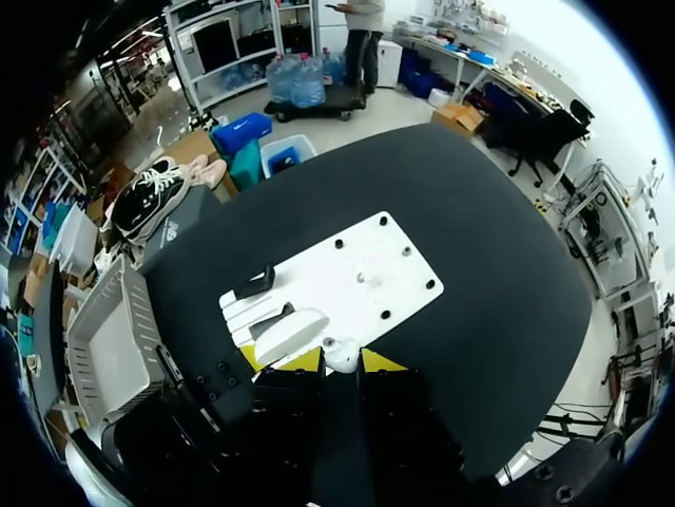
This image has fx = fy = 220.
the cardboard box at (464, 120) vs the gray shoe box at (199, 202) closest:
gray shoe box
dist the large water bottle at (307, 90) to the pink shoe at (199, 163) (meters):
1.20
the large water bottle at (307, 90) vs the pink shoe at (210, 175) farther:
large water bottle
